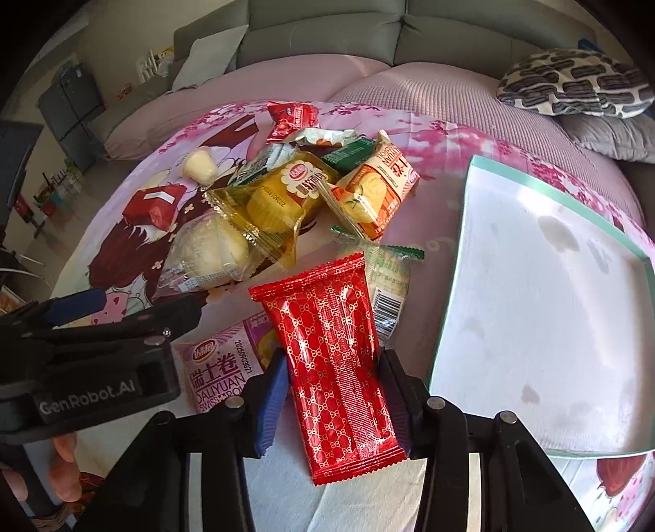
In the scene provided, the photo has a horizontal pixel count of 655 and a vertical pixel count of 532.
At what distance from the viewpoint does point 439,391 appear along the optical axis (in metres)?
0.132

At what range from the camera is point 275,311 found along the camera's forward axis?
116mm

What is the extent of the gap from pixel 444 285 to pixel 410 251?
0.035m

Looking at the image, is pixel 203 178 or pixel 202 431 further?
pixel 203 178

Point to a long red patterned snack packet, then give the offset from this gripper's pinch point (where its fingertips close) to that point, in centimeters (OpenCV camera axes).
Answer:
(327, 348), offset (-0.3, -0.9, -1.3)

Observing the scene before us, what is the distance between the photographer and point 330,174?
186mm

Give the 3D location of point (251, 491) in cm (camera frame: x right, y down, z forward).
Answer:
(-5.0, 12.6, 11.3)

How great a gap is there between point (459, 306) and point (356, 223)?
0.301ft

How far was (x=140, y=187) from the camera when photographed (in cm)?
27.5

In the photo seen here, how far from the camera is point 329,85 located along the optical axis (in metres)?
0.465

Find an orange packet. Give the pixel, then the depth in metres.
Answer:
[372, 192], 0.164 metres

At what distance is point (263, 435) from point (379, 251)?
0.122m

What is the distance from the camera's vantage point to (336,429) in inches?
4.39

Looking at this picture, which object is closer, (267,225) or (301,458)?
(301,458)

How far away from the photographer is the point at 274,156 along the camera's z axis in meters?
0.199

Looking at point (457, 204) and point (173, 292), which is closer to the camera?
point (173, 292)

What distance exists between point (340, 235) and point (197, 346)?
11.8cm

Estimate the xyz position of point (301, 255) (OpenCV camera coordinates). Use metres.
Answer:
(-0.024, -0.026, 0.192)
